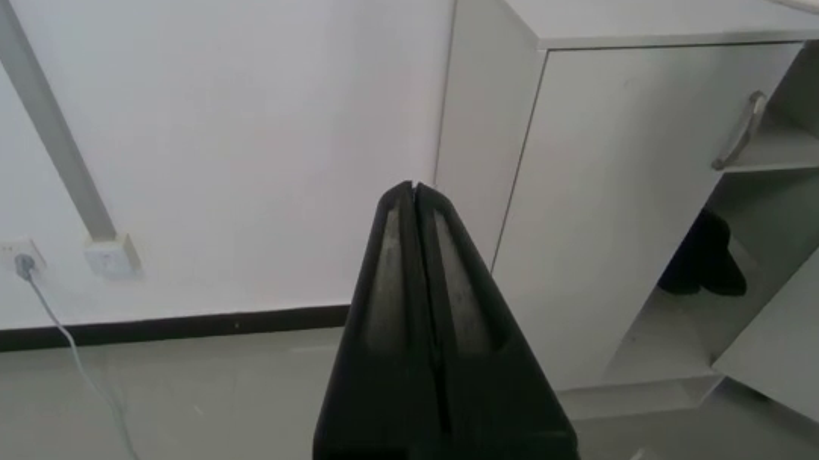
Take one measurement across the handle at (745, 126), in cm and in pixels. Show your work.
Physical span ≈ 8.4 cm
Edge pixels: (723, 168), (764, 94)
Apparent span = √((764 − 723)² + (168 − 94)²) = 85 px
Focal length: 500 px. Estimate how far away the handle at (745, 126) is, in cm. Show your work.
Distance from the camera = focal length × physical span ÷ apparent span = 500 × 8.4 ÷ 85 = 49.4 cm
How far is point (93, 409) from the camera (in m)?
1.000
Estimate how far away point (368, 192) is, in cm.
89.0
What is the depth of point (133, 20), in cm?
64.9
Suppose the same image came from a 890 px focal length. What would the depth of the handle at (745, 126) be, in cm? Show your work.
Distance from the camera = focal length × physical span ÷ apparent span = 890 × 8.4 ÷ 85 = 88.0 cm
